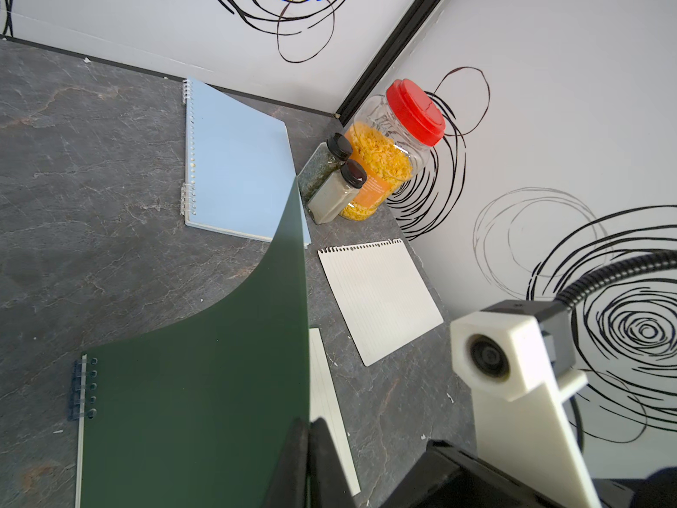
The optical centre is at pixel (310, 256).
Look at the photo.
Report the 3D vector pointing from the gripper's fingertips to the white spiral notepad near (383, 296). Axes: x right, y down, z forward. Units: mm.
(128, 6, 415)
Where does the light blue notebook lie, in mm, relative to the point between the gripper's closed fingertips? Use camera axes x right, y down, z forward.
(-110, -189, 355)
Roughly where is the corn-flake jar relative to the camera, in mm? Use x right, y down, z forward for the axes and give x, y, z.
(127, -182, 435)
